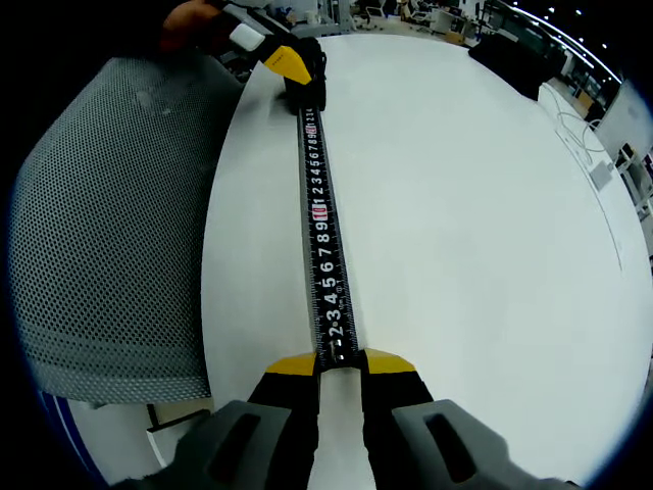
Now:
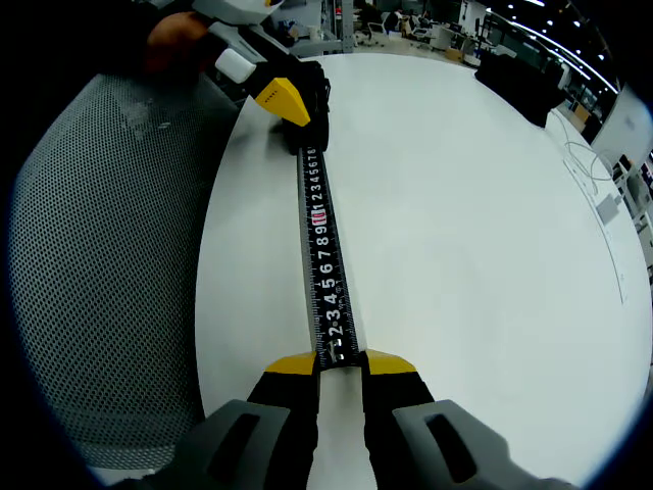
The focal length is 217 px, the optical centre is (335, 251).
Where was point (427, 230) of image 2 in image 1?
[416, 176]
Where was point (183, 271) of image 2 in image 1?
[194, 223]
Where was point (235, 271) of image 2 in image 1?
[243, 215]
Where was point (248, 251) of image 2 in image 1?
[255, 198]
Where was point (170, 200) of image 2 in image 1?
[184, 162]
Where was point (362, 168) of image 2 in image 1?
[358, 129]
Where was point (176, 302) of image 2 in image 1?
[186, 250]
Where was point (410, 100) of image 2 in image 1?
[403, 75]
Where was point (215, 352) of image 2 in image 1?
[221, 290]
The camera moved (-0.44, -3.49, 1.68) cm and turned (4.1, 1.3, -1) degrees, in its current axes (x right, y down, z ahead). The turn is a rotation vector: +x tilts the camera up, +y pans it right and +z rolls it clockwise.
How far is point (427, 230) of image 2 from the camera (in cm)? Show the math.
In image 1: (416, 176)
Lens distortion: too large to triangulate
Depth: about 16.1 cm
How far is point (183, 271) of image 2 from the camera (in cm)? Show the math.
In image 1: (194, 223)
Lens distortion: too large to triangulate
Depth: about 16.0 cm
